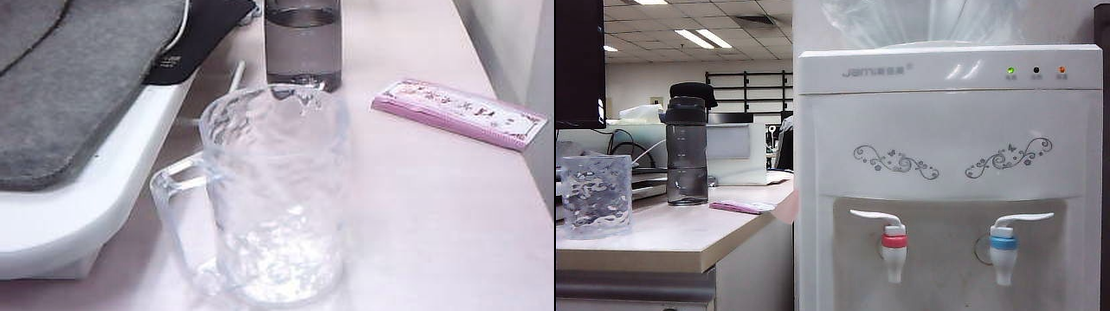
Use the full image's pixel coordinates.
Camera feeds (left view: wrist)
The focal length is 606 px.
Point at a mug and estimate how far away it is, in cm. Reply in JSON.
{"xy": [268, 196], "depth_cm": 29.7}
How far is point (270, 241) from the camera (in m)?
0.314
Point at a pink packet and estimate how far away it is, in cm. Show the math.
Position in the image: (460, 114)
Edge pixels: (384, 89), (537, 135)
Size in pixels = sqrt((537 - 384)**2 + (135 - 89)**2) = 160 px
True size ~ 13.2 cm
Distance = focal length * true size / size in pixels = 606 * 13.2 / 160 = 50.0 cm
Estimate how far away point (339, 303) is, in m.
0.327
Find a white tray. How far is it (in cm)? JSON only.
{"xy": [22, 232], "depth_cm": 29.6}
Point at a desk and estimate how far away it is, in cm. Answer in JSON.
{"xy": [450, 279], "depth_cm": 34.1}
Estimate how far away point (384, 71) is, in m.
0.589
